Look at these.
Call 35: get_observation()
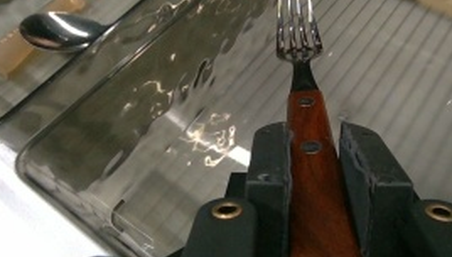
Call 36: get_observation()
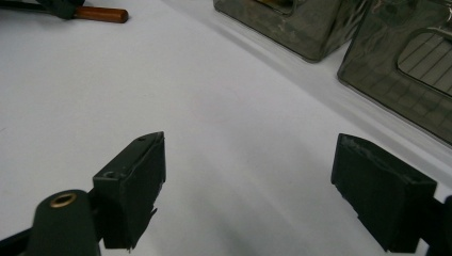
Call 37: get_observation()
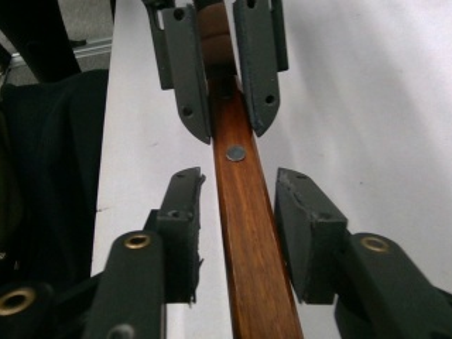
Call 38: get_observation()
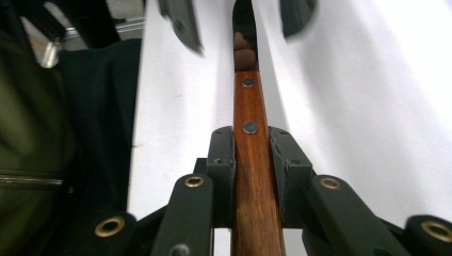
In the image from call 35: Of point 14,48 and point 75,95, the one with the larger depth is point 14,48.
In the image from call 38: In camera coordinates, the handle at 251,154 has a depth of 8 centimeters.
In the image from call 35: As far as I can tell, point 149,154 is 22 centimeters from the camera.
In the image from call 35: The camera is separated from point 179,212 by 21 centimeters.
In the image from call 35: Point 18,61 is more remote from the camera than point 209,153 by 5 centimeters.
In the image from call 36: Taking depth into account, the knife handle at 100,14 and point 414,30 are 29 centimeters apart.
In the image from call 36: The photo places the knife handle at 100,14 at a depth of 26 centimeters.
